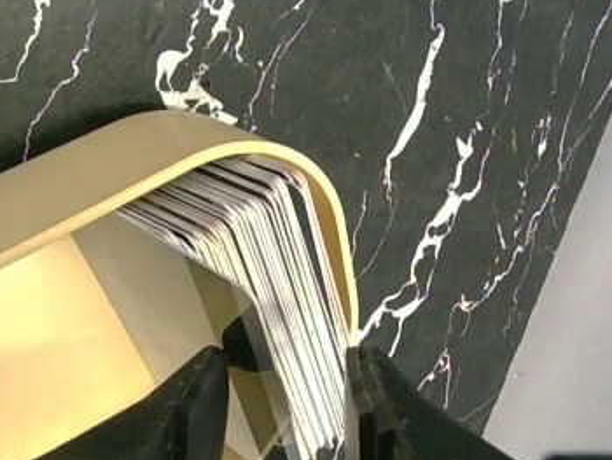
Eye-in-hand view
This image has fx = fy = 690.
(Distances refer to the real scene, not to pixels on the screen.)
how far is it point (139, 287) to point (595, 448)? 325 mm
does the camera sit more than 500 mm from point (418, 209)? Nope
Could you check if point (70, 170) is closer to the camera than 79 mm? Nope
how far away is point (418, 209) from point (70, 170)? 156 mm
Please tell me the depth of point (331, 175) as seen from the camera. 237 mm
